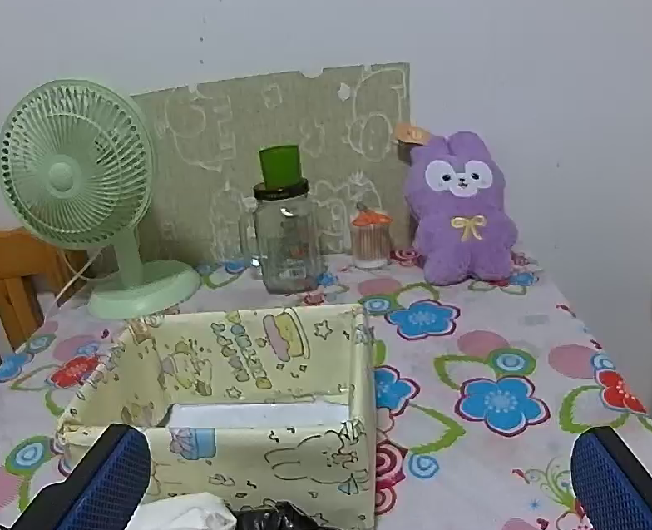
Give me the range from the camera to point x=328, y=38. Measure in inches.
27.2 inches

What's the distance to point x=387, y=512 from the camera position? Measure in inches.
12.6 inches

Tell me the distance from the viewpoint to point x=86, y=147. Measure in inches.
21.1 inches

Which is nearer in depth, point x=163, y=183 or point x=122, y=222?
point x=122, y=222

How far off is point x=217, y=32 from whoever took this picture? Measure in inches.
27.4 inches

